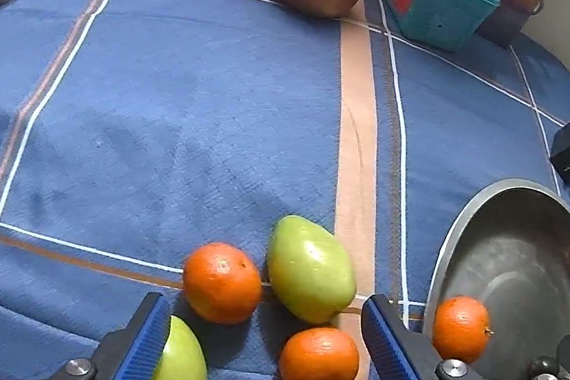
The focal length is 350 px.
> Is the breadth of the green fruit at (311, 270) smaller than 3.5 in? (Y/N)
Y
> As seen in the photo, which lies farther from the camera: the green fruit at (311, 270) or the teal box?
teal box
